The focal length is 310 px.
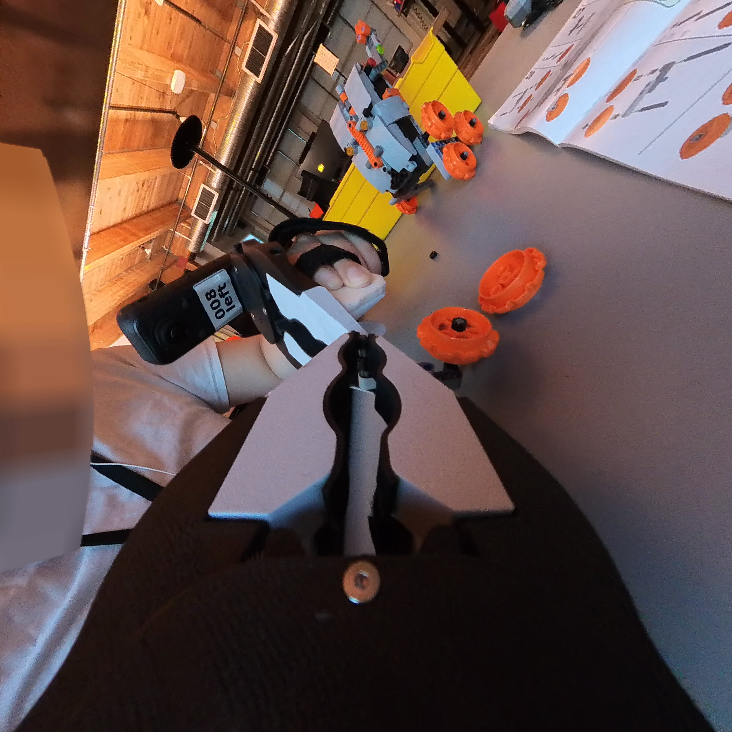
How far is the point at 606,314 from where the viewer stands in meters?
0.124

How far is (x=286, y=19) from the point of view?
4763mm

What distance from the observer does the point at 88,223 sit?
2.689 meters

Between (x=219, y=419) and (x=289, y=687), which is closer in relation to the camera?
(x=289, y=687)

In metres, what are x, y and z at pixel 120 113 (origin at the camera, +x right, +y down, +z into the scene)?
(-3.074, -3.169, 3.884)

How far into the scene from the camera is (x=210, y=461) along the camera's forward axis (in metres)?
0.075

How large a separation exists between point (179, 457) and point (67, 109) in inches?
129.37

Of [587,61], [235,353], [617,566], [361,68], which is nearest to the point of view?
[617,566]

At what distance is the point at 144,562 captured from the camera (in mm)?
57

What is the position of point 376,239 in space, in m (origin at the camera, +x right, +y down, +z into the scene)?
(0.008, -0.099, 0.242)

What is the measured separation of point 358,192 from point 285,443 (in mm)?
489

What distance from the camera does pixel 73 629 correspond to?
22.8 centimetres

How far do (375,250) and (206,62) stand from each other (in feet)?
23.133

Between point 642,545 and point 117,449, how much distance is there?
401 millimetres

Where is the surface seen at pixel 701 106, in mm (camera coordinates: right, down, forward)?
(138, -107, 128)

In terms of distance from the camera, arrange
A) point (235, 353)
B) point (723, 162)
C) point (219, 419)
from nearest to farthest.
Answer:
point (723, 162)
point (219, 419)
point (235, 353)

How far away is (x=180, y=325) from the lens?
219mm

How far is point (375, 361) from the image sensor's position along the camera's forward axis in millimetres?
127

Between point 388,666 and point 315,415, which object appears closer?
point 388,666

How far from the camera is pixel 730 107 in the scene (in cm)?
11.8

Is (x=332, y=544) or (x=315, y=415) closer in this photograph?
(x=315, y=415)

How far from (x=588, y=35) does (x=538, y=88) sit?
0.043 m

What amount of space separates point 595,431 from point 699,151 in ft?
0.389
